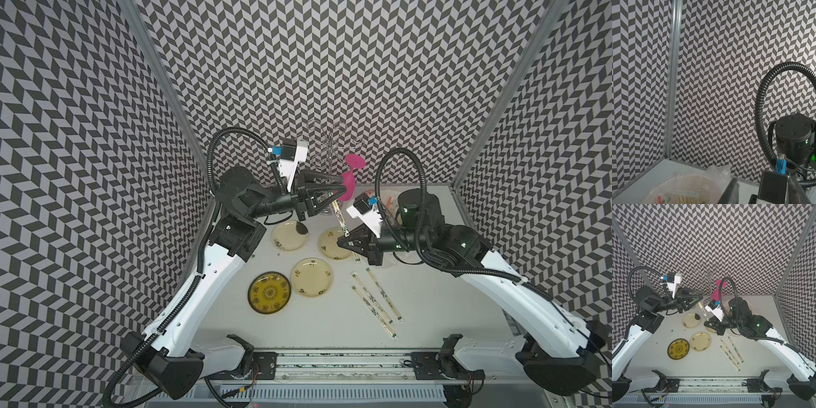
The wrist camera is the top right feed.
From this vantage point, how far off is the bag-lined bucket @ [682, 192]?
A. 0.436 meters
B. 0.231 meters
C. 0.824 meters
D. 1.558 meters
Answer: A. 0.436 meters
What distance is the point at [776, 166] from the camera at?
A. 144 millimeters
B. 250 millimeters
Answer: A. 144 millimeters
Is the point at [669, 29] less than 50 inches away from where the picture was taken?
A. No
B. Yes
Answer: B. Yes
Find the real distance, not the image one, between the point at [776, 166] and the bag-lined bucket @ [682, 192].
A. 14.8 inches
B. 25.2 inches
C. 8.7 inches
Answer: A. 14.8 inches
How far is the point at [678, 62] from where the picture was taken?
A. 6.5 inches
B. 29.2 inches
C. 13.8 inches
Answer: B. 29.2 inches
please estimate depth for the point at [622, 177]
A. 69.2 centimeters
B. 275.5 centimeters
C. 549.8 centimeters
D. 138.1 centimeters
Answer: A. 69.2 centimeters
